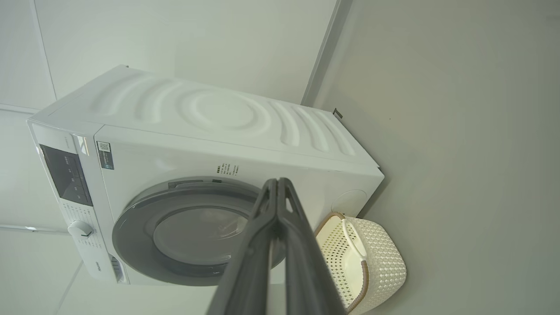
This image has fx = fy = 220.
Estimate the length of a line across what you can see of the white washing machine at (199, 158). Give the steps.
Physical size ≈ 76.0 cm
Edges: (68, 224), (304, 106)
Apparent size = √((304 − 68)² + (224 − 106)²) = 264 px
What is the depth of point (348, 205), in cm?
61.5
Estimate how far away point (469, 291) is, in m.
0.371
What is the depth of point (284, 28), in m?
0.901
